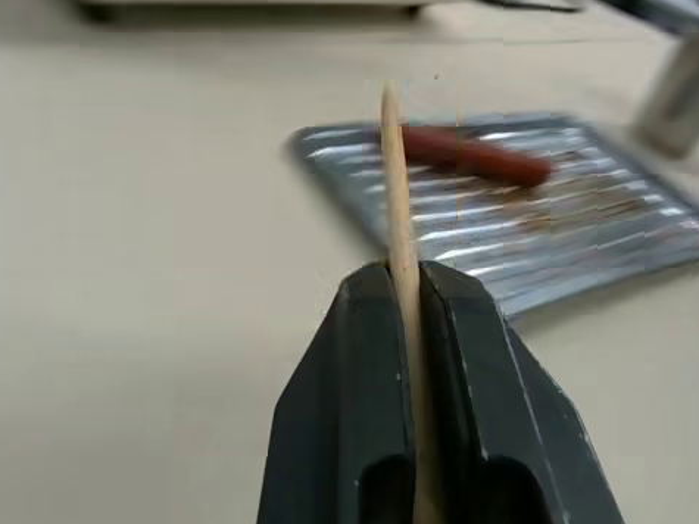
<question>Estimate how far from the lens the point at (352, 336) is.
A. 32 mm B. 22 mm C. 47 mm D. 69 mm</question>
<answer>D.</answer>
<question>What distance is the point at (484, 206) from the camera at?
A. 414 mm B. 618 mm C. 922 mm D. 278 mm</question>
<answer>D.</answer>
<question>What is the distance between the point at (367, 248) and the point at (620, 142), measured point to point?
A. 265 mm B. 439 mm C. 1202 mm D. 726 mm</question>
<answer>A.</answer>
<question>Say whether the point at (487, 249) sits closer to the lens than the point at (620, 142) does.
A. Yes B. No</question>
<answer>A.</answer>
